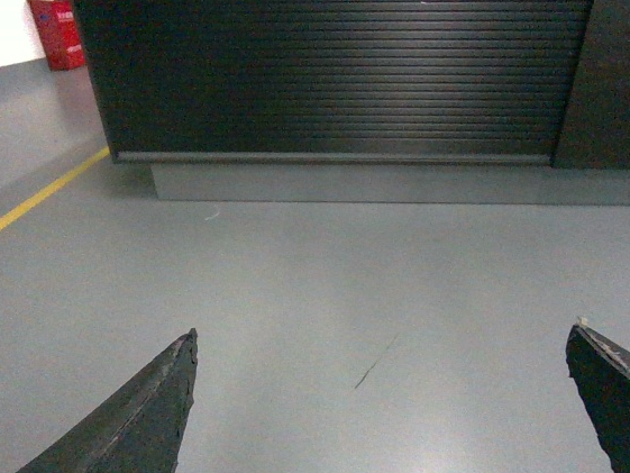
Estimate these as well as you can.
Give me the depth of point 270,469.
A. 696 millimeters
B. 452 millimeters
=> A
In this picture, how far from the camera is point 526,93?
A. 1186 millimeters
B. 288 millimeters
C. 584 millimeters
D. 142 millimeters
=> A
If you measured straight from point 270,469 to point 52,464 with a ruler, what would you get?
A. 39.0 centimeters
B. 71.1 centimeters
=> B
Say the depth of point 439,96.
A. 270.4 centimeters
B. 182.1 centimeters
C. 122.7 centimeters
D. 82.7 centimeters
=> C
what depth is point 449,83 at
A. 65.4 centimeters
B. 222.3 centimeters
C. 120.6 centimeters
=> C
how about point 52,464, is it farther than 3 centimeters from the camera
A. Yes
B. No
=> A
